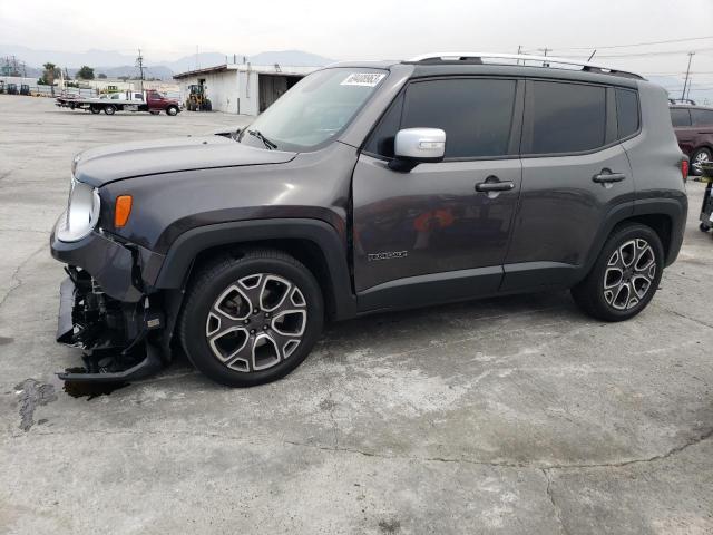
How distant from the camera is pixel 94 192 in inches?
116

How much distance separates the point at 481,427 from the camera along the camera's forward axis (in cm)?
296

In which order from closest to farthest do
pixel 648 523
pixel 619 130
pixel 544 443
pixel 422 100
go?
pixel 648 523 < pixel 544 443 < pixel 422 100 < pixel 619 130

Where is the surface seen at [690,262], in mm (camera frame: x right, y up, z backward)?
(3813, 57, -6426)

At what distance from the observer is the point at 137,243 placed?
2.82 metres

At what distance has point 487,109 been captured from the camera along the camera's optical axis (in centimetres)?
365

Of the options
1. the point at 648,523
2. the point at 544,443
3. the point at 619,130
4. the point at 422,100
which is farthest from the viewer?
the point at 619,130

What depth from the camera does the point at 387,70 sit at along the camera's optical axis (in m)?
3.48

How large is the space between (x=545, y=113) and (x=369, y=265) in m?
1.69

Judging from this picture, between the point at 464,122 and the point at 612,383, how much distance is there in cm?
188

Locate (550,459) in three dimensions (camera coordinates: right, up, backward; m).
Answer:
(0.94, -0.93, -2.72)

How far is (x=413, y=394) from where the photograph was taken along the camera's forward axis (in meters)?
3.26

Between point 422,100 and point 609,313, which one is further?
point 609,313

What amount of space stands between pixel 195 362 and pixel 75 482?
83 centimetres

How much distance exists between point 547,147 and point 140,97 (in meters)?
38.6

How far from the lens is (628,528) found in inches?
90.7

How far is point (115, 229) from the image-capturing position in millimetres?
2834

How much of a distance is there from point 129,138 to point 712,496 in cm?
2013

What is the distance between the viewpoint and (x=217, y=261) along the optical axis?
3.04 metres

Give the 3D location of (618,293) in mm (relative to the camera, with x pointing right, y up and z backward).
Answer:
(2045, -204, -4383)

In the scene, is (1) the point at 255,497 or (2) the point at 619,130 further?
(2) the point at 619,130

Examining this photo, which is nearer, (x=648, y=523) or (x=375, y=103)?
(x=648, y=523)

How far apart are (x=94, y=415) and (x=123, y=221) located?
1019 mm
